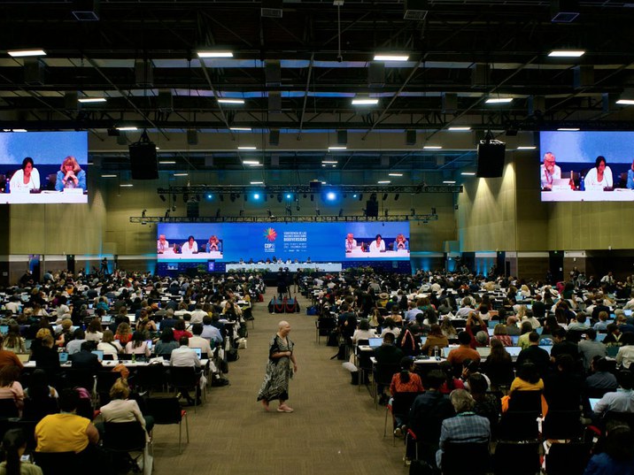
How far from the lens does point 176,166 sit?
124 feet

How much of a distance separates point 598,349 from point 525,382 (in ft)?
9.37

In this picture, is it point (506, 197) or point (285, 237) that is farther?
point (285, 237)

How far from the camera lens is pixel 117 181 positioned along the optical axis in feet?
132

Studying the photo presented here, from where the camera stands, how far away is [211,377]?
34.2 ft

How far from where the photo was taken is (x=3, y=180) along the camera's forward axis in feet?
50.3

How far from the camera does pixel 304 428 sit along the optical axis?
25.3 ft

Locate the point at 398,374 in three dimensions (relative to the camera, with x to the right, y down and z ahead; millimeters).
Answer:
(929, 1558, 6729)

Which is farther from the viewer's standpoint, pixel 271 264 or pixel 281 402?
pixel 271 264

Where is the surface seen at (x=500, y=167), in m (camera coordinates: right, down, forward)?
(4.96, -1.89, 16.04)

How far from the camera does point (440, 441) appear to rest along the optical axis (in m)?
4.59

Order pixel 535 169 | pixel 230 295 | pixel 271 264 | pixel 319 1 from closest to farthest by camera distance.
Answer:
pixel 319 1, pixel 230 295, pixel 535 169, pixel 271 264

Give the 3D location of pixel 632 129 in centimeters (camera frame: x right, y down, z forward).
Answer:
(957, -328, 1805)

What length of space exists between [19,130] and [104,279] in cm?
993

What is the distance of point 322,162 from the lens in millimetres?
31567

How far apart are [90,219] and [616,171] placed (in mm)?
28793

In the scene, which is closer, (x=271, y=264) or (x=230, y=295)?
(x=230, y=295)

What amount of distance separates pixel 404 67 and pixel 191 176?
2524 centimetres

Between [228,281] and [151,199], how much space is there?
18236 mm

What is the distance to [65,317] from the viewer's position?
12.4 meters

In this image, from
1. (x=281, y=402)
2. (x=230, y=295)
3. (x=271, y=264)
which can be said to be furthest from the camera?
(x=271, y=264)

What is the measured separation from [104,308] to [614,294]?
14839 mm

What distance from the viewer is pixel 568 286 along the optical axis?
56.8 ft
